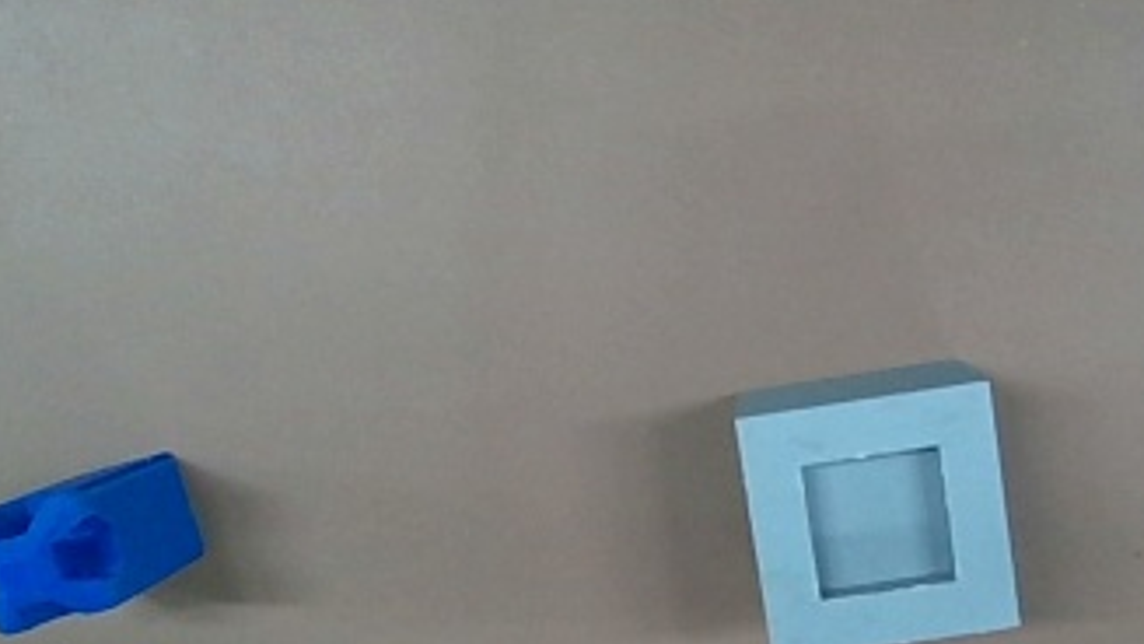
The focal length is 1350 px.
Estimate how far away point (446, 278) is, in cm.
54.6
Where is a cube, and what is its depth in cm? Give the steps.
Pixel: (869, 474)
Endpoints: (753, 528), (1002, 491)
Size in the image = sqrt((1002 - 753)**2 + (528 - 491)**2) = 252 px
Physical size ~ 8.9 cm
Distance from the camera = focal length * physical size / size in the image = 1350 * 8.9 / 252 = 47.7 cm
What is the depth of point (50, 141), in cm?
53.8
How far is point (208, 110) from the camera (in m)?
0.537
